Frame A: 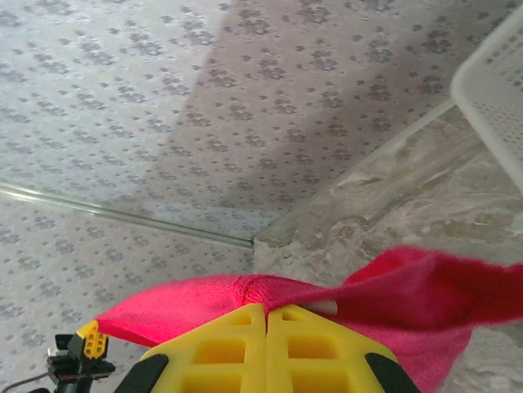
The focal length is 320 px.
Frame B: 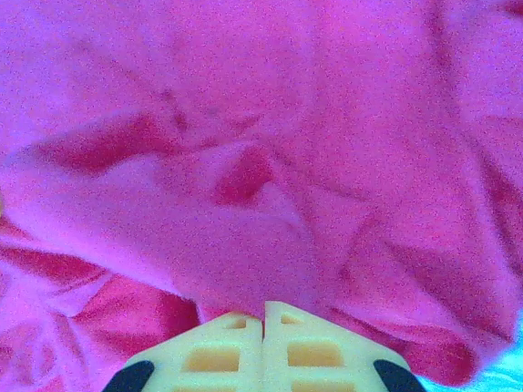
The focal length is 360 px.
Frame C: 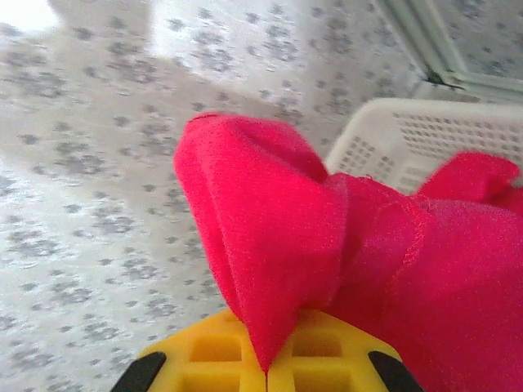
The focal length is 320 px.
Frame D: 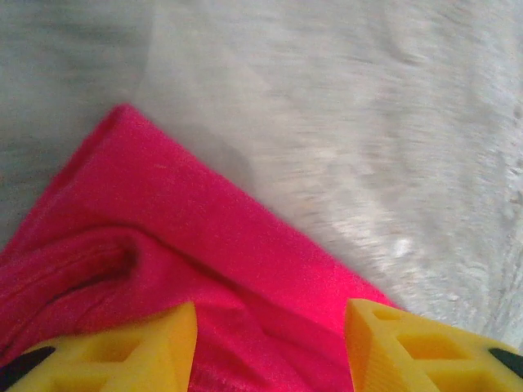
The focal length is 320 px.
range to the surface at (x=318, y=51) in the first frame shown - 50.3cm
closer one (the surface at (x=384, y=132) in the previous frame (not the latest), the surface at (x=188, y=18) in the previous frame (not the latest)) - the surface at (x=188, y=18) in the previous frame (not the latest)
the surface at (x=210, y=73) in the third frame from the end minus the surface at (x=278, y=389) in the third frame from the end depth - 19.7cm
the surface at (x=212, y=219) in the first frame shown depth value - 102.0cm
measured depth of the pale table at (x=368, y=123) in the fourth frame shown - 10.6cm
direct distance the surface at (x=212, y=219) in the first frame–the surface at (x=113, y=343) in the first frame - 43.1cm
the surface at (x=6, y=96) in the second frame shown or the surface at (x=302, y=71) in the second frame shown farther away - the surface at (x=6, y=96) in the second frame shown
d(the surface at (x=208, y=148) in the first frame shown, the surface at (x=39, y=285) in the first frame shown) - 56.3cm
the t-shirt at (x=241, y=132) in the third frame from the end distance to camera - 23.8cm
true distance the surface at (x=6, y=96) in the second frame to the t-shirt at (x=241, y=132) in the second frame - 21.3cm
